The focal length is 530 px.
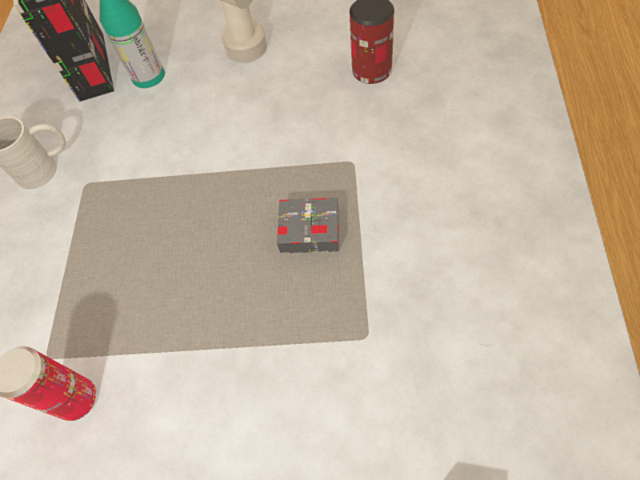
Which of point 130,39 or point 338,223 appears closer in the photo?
point 338,223

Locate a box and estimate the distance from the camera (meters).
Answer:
(308, 226), 0.711 meters

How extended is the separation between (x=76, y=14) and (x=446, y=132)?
0.601 m

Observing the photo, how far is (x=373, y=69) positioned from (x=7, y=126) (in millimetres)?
561

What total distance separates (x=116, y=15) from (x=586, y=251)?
0.748 m

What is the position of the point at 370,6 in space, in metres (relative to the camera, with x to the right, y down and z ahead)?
(0.074, -0.344, 0.778)

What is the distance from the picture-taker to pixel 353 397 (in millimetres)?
626

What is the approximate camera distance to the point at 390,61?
844mm

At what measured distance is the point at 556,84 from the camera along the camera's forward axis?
833 mm

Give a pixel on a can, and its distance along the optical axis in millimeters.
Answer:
(371, 40), 786 millimeters

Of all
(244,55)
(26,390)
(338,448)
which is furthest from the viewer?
(244,55)

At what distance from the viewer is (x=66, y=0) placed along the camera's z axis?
0.790 m

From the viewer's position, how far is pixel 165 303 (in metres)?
0.707

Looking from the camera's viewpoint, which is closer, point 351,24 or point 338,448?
point 338,448

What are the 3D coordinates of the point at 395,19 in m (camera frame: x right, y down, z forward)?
(0.134, -0.391, 0.938)

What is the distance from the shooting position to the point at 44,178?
32.20 inches

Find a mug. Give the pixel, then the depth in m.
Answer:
(27, 153), 0.773 m

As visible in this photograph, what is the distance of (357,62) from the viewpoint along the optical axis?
32.91 inches

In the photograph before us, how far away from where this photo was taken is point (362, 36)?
785mm

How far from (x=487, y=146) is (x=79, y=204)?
61.9 centimetres
